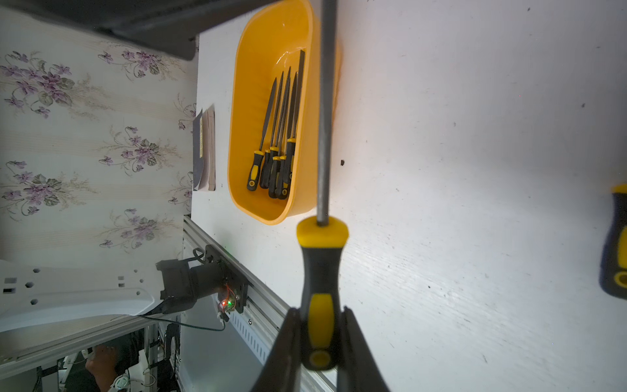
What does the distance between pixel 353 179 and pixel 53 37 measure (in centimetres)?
68.8

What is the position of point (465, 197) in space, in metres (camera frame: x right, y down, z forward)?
(0.127, 0.002, 0.183)

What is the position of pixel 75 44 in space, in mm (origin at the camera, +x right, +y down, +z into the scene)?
(-524, -307, 483)

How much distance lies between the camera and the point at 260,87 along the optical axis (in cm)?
35.1

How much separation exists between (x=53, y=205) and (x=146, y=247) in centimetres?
21.4

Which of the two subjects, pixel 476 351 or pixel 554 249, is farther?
pixel 476 351

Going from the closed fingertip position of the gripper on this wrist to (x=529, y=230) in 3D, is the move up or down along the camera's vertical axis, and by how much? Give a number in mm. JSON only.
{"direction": "up", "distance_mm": 27}

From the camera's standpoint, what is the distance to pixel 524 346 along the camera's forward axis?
0.528ft

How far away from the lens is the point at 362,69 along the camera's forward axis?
247 millimetres

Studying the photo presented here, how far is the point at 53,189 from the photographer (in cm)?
49.9

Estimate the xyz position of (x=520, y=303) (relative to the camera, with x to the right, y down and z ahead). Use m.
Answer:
(0.152, 0.075, 0.162)

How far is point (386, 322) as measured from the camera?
23.4 cm

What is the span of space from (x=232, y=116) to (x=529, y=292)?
36.8 centimetres

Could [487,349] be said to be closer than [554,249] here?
No

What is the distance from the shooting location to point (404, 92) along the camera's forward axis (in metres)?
0.216

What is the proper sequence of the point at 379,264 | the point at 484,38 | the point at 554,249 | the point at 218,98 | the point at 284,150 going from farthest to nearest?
the point at 218,98 → the point at 284,150 → the point at 379,264 → the point at 484,38 → the point at 554,249

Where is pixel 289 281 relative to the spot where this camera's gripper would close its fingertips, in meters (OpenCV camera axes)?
(-0.038, 0.074, 0.247)

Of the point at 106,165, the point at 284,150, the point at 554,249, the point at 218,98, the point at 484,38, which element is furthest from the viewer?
the point at 106,165

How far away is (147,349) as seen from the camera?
1.002m

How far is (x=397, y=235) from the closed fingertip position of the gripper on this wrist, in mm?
154

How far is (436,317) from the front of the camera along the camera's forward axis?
20.1 centimetres

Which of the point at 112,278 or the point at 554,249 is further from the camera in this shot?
the point at 112,278

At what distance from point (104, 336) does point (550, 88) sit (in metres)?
0.943

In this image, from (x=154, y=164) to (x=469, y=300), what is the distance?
74.4cm

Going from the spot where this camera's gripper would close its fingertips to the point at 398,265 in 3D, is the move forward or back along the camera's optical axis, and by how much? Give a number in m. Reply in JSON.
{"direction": "forward", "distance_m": 0.129}

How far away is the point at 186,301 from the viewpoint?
41.4 centimetres

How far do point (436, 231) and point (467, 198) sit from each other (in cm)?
3.7
